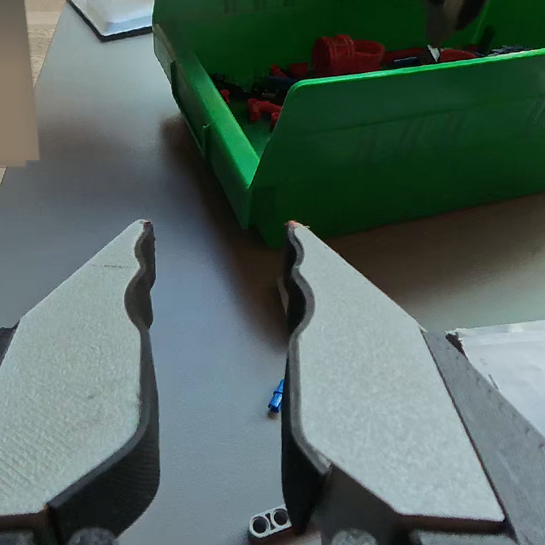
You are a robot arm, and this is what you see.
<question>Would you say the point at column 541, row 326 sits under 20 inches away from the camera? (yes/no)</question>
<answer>yes</answer>
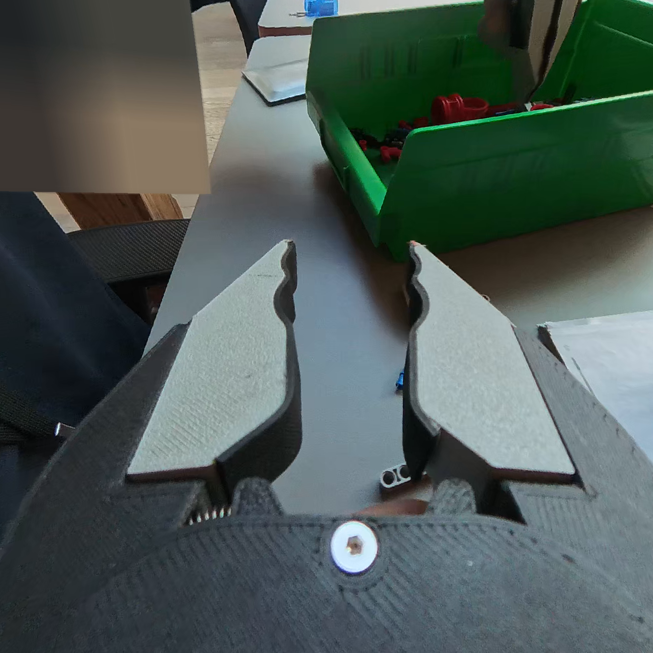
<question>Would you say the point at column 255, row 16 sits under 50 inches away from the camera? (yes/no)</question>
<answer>yes</answer>
